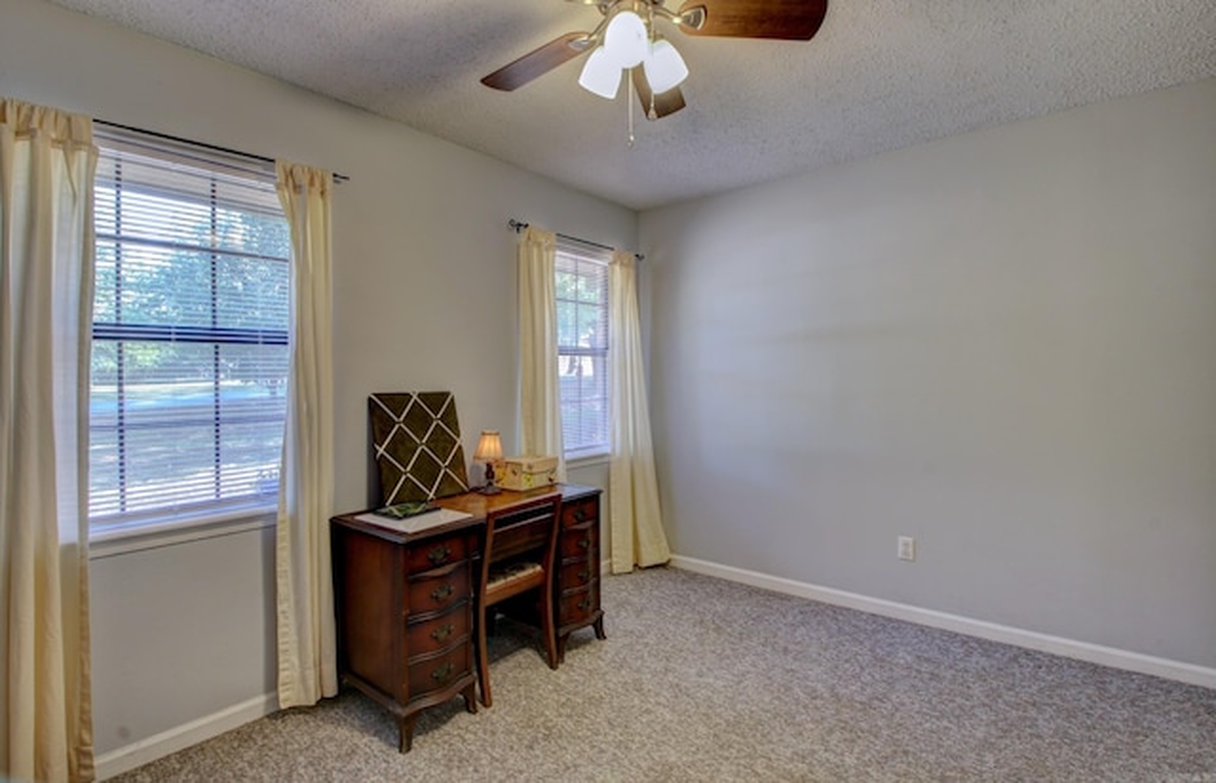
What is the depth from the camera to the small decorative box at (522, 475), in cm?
297.9
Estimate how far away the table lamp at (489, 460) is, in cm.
295.1
